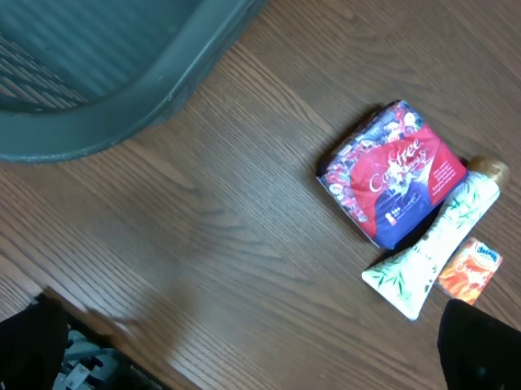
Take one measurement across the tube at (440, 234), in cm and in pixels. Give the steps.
Actual size: about 21.5 cm
Opposite edges: (387, 298), (501, 163)
Size in pixels = sqrt((501 - 387)^2 + (298 - 163)^2) = 177 px
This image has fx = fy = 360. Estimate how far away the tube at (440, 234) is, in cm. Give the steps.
Distance from the camera = focal length * actual size / size in pixels = 360 * 21.5 / 177 = 43.7 cm
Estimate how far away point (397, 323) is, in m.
0.452
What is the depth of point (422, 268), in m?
0.400
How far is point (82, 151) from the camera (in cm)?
17.9
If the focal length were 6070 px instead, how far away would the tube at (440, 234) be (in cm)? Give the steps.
Distance from the camera = focal length * actual size / size in pixels = 6070 * 21.5 / 177 = 737.3 cm
